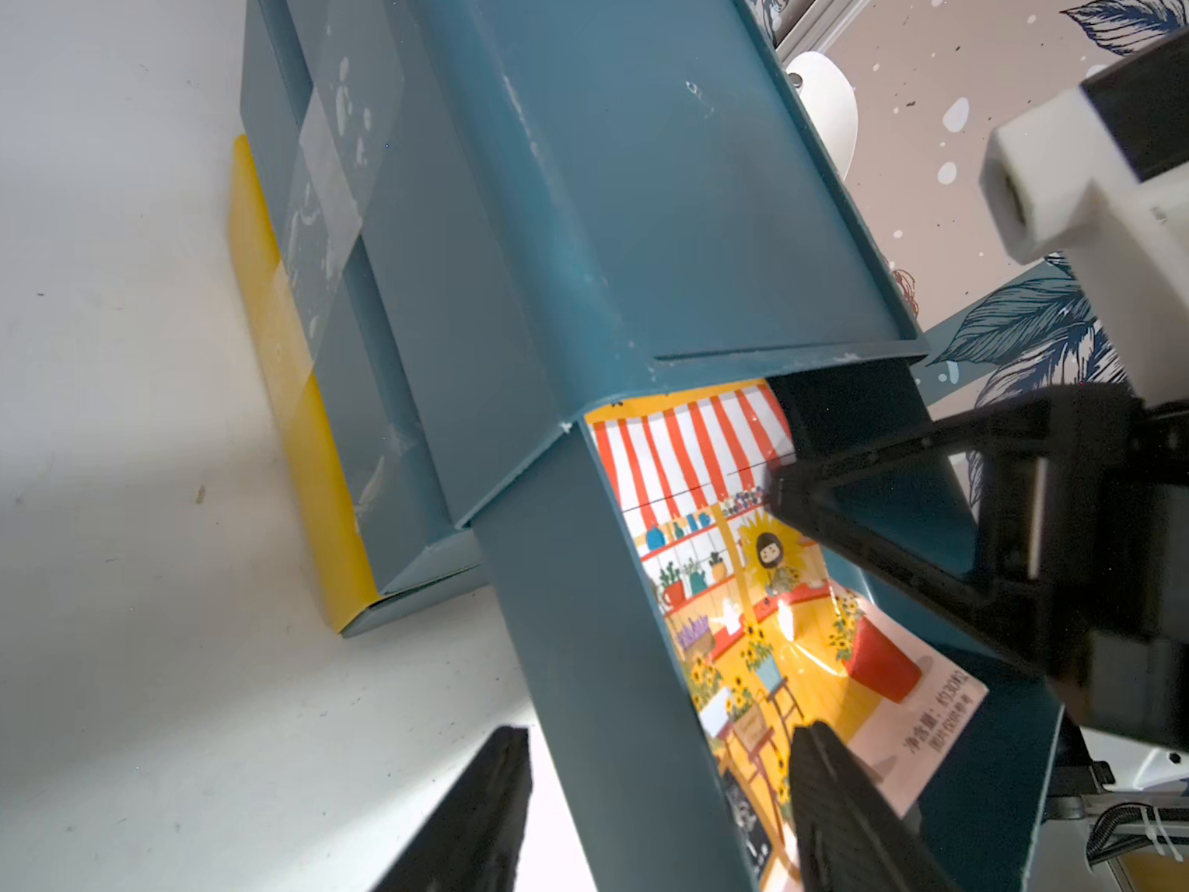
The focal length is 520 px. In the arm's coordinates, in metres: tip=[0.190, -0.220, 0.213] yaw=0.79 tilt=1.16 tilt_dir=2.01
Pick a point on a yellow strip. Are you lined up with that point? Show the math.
Yellow strip: pixel (281, 361)
Going straight down, the gripper lands at: (662, 742)
Error right in the picture ~ -0.090 m
Error up in the picture ~ 0.143 m
Picture right, in the arm's axes = (cos(yaw), sin(yaw)) = (cos(0.79), sin(0.79)) = (0.704, 0.710)
Picture up, in the arm's axes = (-sin(yaw), cos(yaw)) = (-0.710, 0.704)
Move = error right * picture right + error up * picture up = -0.090 * (0.704, 0.710) + 0.143 * (-0.710, 0.704) = (-0.165, 0.037) m
Goal = tip + move = (0.190, -0.220) + (-0.165, 0.037) = (0.025, -0.183) m
Length of the move = sqrt((-0.165)**2 + 0.037**2) = 0.169 m
Lined up (within 0.02 m)? 0.169 >= 0.02, so no
